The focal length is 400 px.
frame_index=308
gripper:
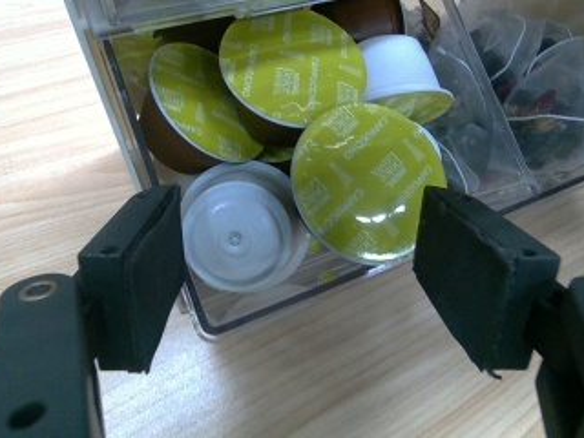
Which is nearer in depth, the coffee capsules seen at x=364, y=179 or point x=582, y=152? the coffee capsules seen at x=364, y=179
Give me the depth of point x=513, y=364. approx. 6.6cm
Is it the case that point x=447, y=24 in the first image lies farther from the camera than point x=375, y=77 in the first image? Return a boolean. true
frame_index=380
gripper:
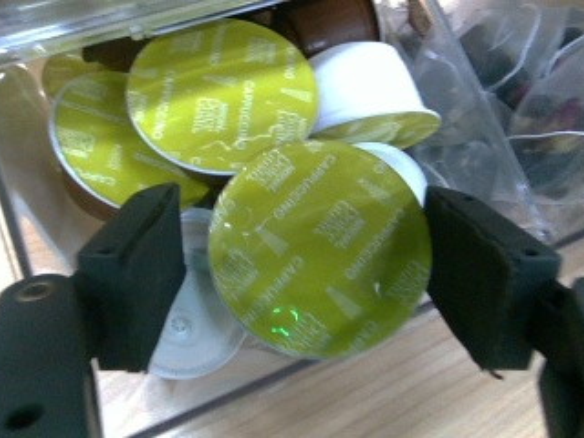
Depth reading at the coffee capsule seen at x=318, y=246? approx. 9.4cm
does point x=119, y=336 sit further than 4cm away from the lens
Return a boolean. true
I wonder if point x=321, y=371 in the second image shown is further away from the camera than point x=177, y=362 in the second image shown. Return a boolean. true
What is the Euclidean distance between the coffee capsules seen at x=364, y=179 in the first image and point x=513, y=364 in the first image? approx. 7.0cm
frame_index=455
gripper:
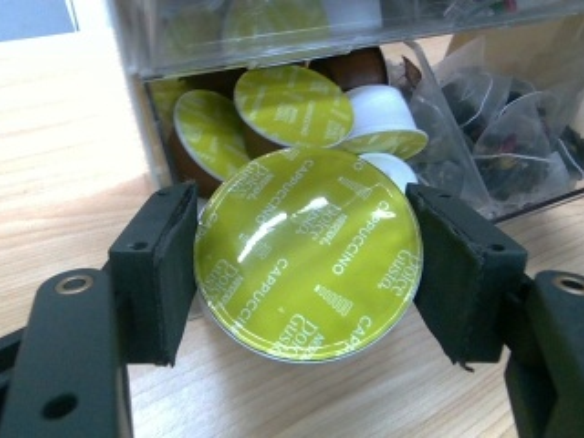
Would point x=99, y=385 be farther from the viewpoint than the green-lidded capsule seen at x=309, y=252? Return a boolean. false
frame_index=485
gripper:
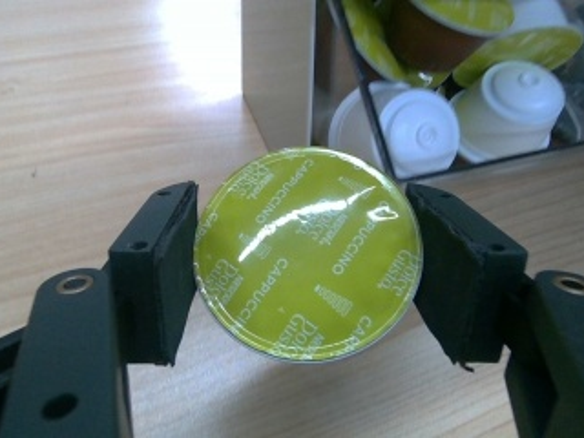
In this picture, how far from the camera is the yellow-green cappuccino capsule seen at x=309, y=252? approx. 8.5cm
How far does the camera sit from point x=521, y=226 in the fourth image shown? approx. 22.8cm
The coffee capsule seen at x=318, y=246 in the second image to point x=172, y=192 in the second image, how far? approx. 3.8cm
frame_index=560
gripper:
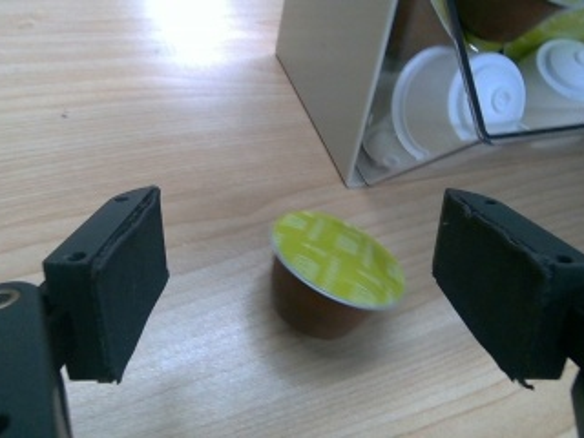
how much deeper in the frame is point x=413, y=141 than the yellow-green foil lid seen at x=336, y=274 approx. 3.9cm
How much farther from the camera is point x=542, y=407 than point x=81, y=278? approx. 9.8cm
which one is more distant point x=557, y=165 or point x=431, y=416 point x=557, y=165
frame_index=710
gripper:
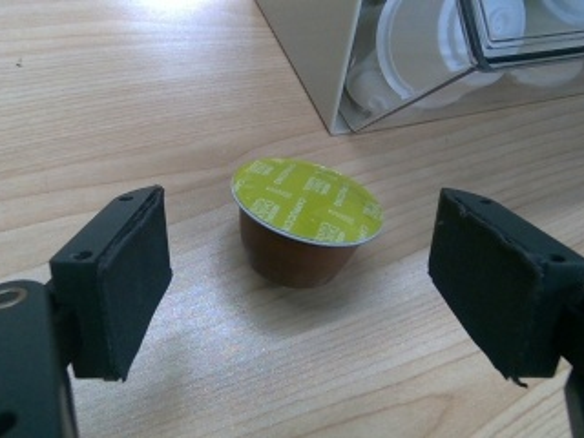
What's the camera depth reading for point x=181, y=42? approx. 21.5cm
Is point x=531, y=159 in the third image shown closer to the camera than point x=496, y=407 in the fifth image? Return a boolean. false
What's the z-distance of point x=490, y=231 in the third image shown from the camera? approx. 7.9cm
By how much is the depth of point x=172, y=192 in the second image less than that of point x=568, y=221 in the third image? 18.9cm
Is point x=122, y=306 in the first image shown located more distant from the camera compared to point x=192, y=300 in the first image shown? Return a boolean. false
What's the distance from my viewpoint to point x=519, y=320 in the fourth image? approx. 7.1cm
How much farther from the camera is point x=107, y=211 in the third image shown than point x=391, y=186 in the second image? 15.5cm
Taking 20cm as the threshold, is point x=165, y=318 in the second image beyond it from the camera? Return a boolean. false
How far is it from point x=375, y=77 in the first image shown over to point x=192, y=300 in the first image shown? approx. 10.4cm
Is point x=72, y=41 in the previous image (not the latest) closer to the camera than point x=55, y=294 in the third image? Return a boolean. false
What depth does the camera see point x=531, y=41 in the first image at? approx. 20.8cm
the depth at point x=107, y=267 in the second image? approx. 6.6cm
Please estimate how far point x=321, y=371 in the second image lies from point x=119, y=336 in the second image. approx. 11.3cm
